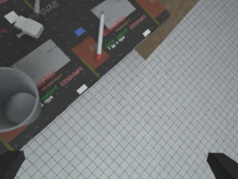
### Which of the two, the cup at (3, 100) or the battery at (37, 7), is further from the camera?
the battery

### The battery at (37, 7) is how far from the cup at (3, 100)?
around 0.195 m

### how much behind the pencil at (100, 37) is pixel (186, 20)
around 0.948 m

### how far away is the plug at (29, 26) from the camera in this shot
around 0.339 m

### Camera-wise, pixel (233, 50) or pixel (109, 120), which is closer?
pixel (109, 120)

